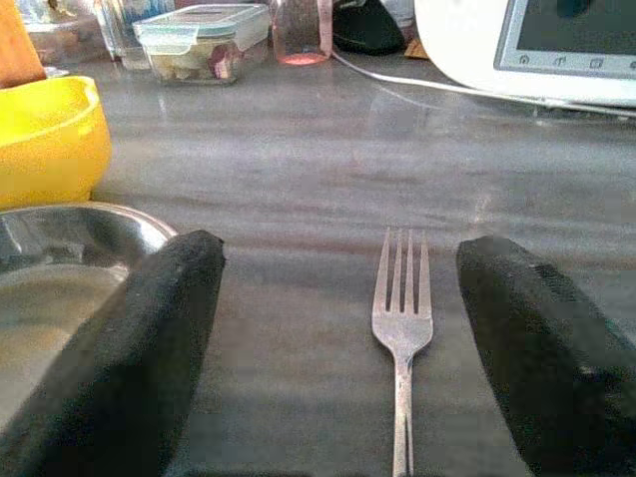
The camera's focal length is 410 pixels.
Seen from the camera, which is farther off, the spot at pixel (x=506, y=65) or the spot at pixel (x=191, y=260)?
The spot at pixel (x=506, y=65) is the more distant one.
what is distance of the spot at pixel (x=472, y=137) to the camera
It's about 0.285 m away.
Looking at this photo, what's the depth of the spot at pixel (x=250, y=133)?
Depth: 0.308 m.
What depth would a depth sensor at the camera report for the spot at pixel (x=393, y=152)?
About 0.271 m from the camera.
How far off is the spot at pixel (x=65, y=99) from whoever took this picture?
About 0.251 m from the camera.
How far away from the viewer does the spot at pixel (x=497, y=192) sit?
The spot at pixel (x=497, y=192) sits about 0.224 m away.
Report the point-to-point distance between the spot at pixel (x=472, y=137) and the spot at pixel (x=506, y=65).
My estimate is 0.075 m.
